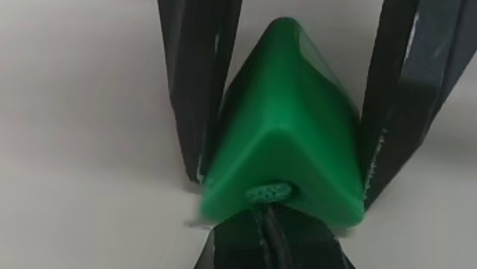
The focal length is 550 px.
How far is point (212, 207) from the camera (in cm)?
9.9
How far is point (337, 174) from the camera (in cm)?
9.3
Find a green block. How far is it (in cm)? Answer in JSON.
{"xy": [288, 120], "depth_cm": 8.9}
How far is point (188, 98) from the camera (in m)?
0.097
